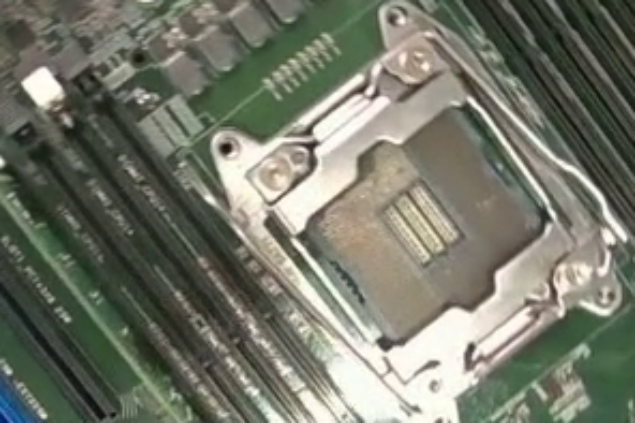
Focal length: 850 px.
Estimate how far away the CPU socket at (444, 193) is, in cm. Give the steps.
Real span ≈ 7.6 cm
Opposite edges: (311, 314), (528, 118)
Span in the image = sqrt((528 - 311)^2 + (314 - 118)^2) = 292 px
Distance = focal length * real span / span in the image = 850 * 7.6 / 292 = 22.1 cm
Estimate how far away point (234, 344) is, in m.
0.221
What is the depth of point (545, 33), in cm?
21.9
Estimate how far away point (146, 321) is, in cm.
22.2
